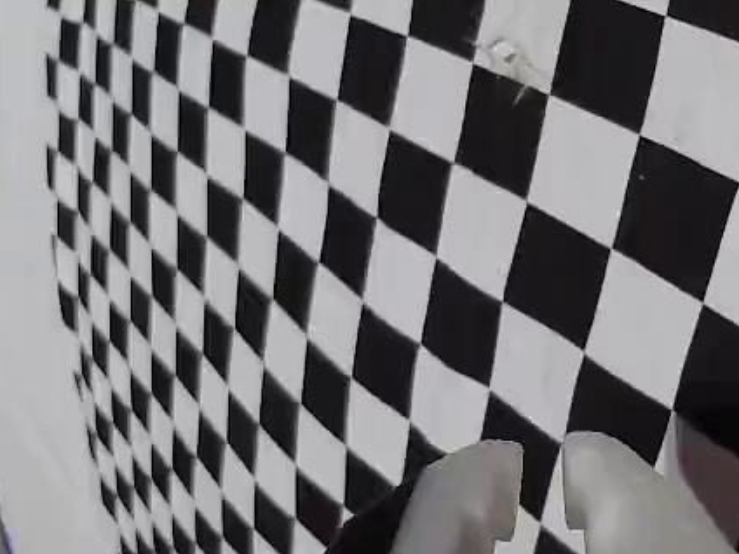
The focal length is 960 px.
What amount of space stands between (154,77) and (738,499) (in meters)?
0.219

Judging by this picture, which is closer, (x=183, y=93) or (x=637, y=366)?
(x=637, y=366)

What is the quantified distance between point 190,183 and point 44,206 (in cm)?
16.6

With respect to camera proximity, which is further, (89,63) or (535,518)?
(89,63)

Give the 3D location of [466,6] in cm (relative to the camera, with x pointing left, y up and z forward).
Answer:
(-1.7, 5.0, 17.1)

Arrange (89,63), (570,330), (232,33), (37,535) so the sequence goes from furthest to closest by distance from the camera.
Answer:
(37,535) > (89,63) > (232,33) > (570,330)

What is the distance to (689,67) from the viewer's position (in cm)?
13.4

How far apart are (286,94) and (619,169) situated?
0.332ft

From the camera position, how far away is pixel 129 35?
30.2 centimetres

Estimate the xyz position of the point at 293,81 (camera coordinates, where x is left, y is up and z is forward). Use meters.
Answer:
(0.019, 0.046, 0.223)

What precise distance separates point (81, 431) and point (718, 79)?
373 millimetres

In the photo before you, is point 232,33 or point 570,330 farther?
point 232,33

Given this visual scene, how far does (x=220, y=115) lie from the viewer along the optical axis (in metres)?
0.255

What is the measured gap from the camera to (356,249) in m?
0.213

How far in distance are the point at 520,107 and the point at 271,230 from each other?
3.80 inches

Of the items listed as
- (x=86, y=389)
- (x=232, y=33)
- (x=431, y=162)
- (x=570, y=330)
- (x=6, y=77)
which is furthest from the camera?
(x=6, y=77)

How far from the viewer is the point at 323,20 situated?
0.684 ft

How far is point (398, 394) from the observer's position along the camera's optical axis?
0.209 metres

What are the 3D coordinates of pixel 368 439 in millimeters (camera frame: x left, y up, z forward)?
(1, -38, 223)

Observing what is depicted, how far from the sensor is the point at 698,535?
86 millimetres

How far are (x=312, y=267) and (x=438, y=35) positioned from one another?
7.2 cm

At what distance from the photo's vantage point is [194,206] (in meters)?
0.280

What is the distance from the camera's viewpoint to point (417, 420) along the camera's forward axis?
207 mm
